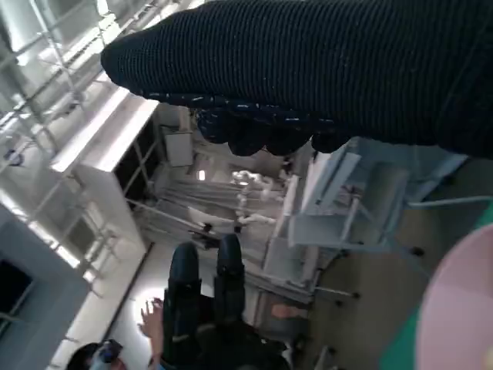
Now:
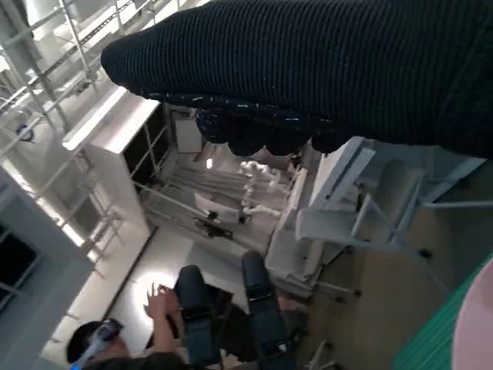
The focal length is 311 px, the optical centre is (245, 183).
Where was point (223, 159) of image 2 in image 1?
[215, 170]
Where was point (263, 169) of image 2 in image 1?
[255, 178]
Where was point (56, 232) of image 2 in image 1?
[50, 255]
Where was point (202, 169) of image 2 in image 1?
[195, 182]
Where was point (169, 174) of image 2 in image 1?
[162, 189]
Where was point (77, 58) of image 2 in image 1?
[63, 81]
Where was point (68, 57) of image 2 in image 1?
[54, 80]
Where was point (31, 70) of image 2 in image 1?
[17, 95]
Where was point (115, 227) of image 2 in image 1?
[111, 245]
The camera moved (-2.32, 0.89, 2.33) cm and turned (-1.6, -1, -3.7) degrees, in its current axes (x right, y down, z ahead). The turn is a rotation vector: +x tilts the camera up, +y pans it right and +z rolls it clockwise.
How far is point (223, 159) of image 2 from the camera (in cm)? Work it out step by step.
In image 1: (215, 170)
Lens distortion: small
With the camera's turn undone = (215, 170) rotated by (1.6, 1, 3.7) degrees = (222, 160)
Shift in x = 222 - 223 = -1 px, too small to triangulate
Estimated depth: about 521.3 cm
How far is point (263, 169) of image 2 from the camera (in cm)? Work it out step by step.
In image 1: (255, 178)
Lens distortion: small
With the camera's turn undone = (255, 178) rotated by (1.6, 1, 3.7) degrees = (261, 170)
Shift in x = 261 - 263 = -2 px, too small to triangulate
Estimated depth: about 407.7 cm
